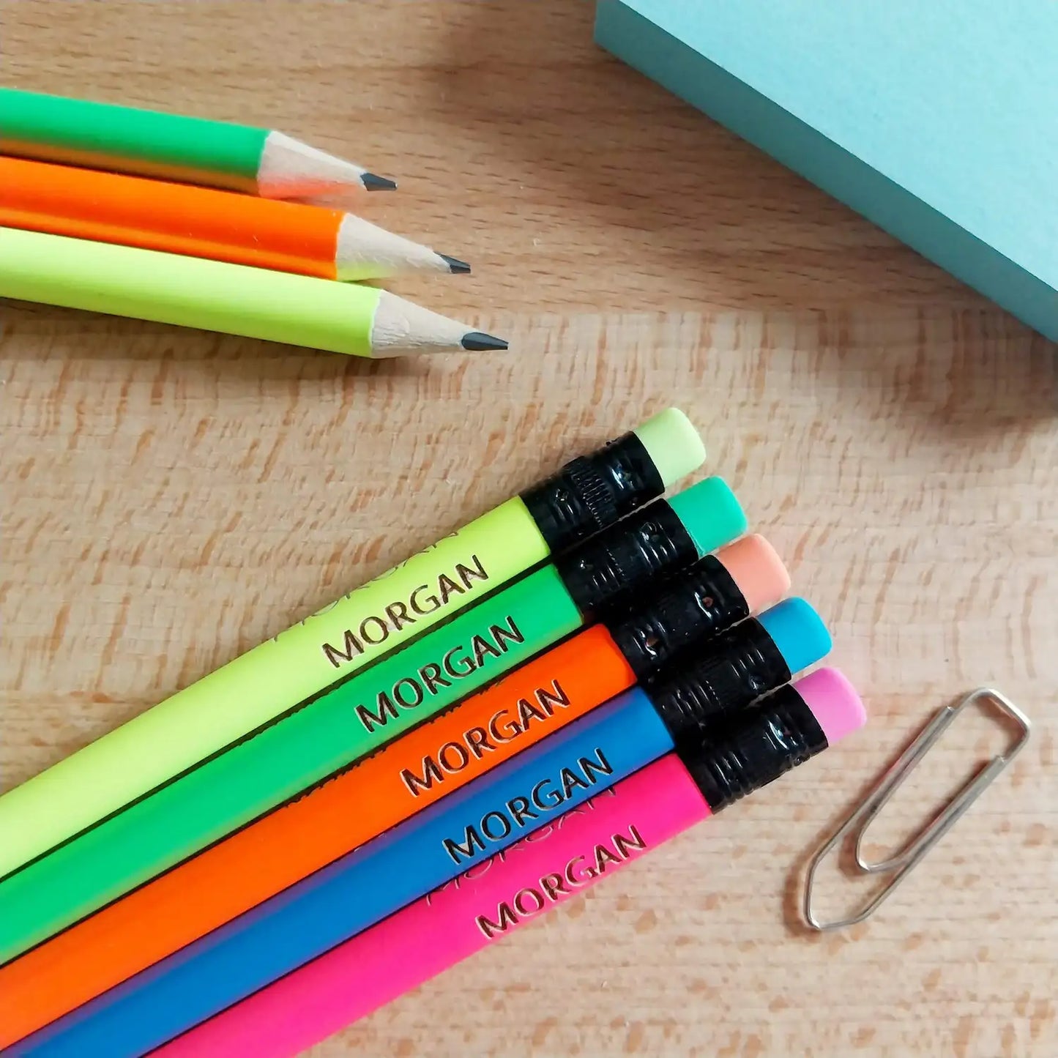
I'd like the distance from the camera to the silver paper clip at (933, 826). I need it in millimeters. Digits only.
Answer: 148
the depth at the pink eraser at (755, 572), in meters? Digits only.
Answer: 0.14
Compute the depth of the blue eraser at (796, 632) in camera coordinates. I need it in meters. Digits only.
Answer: 0.14
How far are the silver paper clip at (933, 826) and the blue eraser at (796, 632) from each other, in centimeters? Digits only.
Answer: 3
